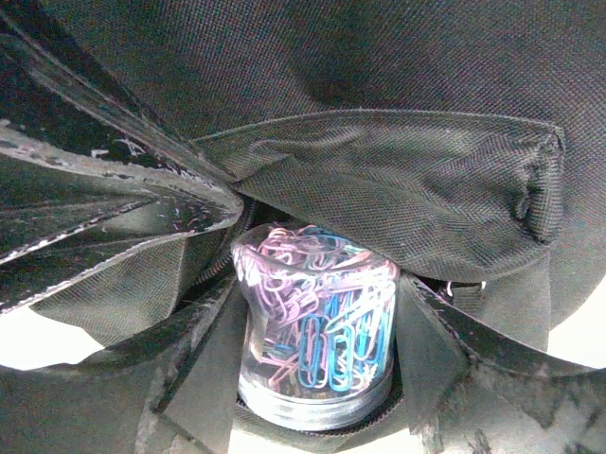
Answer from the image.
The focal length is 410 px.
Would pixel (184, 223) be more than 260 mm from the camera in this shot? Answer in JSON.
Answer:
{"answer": false}
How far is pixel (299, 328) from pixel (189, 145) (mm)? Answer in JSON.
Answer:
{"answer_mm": 63}
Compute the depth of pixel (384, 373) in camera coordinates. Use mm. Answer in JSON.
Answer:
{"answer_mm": 135}
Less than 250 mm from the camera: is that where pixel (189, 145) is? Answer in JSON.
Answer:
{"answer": true}
